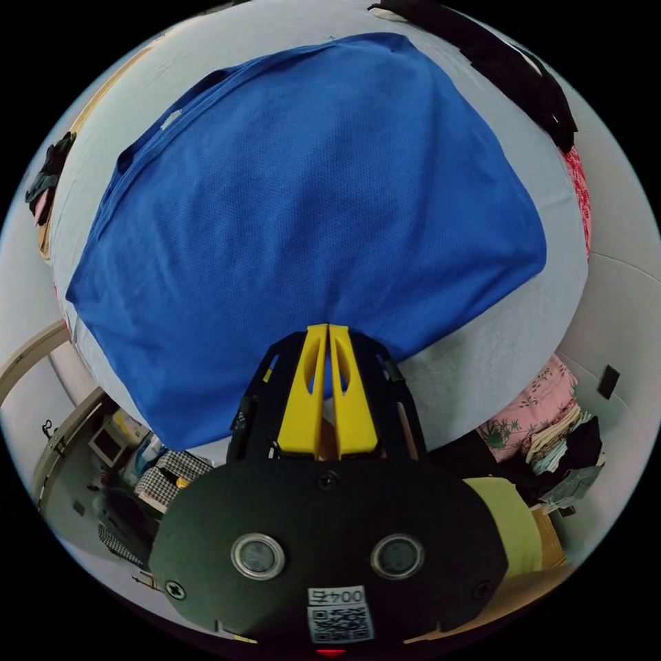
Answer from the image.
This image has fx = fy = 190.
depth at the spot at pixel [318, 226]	6.9 inches
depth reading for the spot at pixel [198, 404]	10.0 inches
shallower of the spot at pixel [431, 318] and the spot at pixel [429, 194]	the spot at pixel [429, 194]
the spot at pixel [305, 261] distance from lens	7.5 inches
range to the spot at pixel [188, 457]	37.1 inches
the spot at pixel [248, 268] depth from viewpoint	7.4 inches
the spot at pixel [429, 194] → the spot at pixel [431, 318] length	5.6 inches
